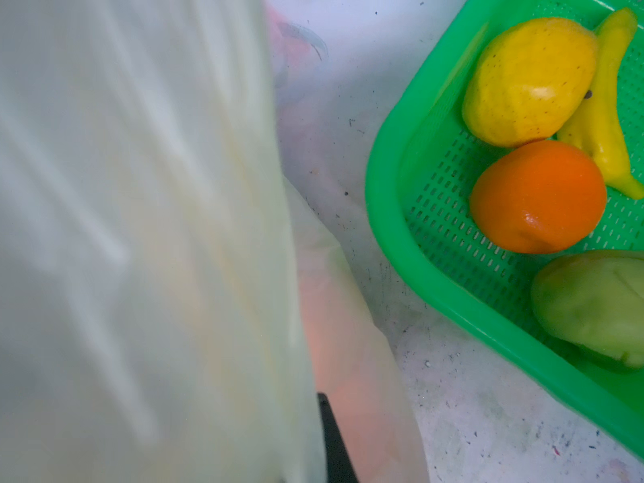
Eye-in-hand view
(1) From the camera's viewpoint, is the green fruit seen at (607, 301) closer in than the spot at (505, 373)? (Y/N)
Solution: Y
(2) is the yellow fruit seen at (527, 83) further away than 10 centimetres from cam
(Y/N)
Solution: Y
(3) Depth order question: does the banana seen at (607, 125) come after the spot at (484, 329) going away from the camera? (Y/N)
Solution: Y
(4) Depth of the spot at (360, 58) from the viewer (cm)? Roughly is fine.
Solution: 26
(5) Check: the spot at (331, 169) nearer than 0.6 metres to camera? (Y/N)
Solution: Y
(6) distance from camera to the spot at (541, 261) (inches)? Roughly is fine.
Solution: 9
